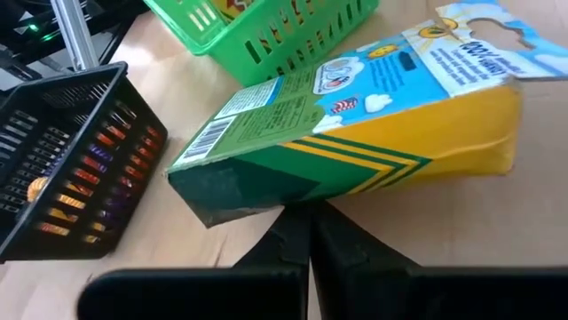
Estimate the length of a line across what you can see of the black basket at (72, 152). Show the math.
True size ≈ 11.3 cm
Edge pixels: (83, 70), (83, 259)
Size in the image = 259 − 70 = 189 px
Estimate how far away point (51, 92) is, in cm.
21.4
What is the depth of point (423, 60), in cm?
8.0
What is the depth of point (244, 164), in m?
0.077
